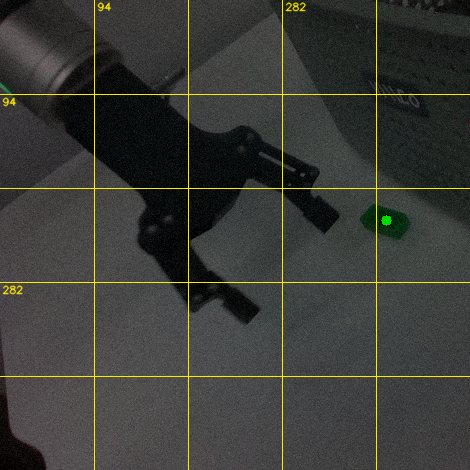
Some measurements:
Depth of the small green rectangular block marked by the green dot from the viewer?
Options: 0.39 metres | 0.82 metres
0.39 metres
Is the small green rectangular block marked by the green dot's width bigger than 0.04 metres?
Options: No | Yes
No
